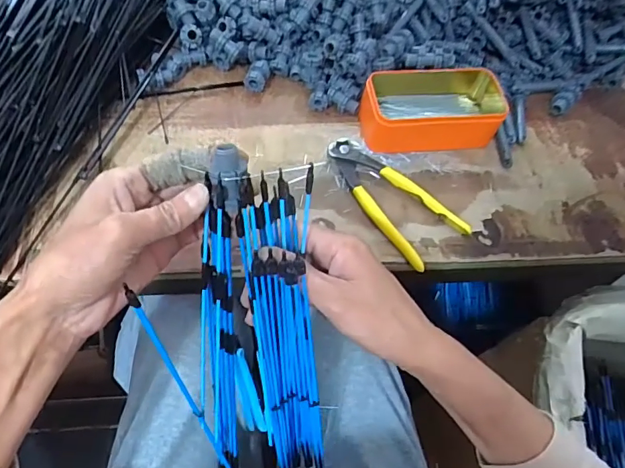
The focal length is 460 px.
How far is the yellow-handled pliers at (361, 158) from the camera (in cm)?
47.0
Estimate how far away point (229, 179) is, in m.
0.275
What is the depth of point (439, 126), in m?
0.491
